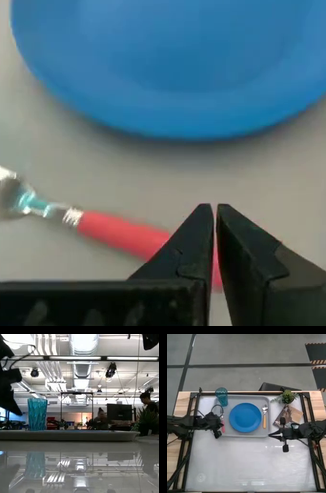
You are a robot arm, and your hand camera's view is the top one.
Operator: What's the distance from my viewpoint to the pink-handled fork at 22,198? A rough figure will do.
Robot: 166 mm
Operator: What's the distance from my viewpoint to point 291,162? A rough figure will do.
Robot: 154 mm
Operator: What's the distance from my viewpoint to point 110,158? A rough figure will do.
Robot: 168 mm
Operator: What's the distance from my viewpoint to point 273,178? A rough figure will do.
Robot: 153 mm
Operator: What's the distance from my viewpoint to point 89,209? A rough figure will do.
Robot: 159 mm
